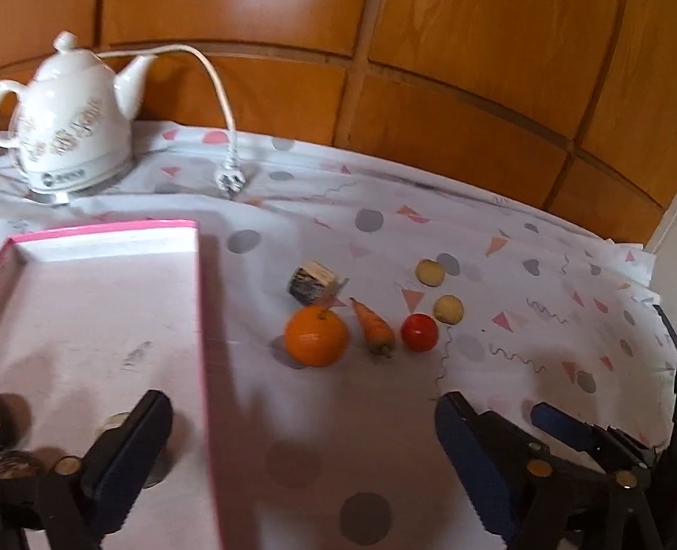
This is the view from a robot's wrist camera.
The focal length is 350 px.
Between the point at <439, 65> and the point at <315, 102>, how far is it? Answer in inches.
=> 7.2 in
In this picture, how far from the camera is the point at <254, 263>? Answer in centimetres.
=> 28.2 cm
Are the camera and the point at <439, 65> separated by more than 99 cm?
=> nope
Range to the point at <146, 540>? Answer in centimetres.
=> 11.3 cm
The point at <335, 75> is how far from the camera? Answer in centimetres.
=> 41.7 cm
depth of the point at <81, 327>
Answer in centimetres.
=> 19.5 cm
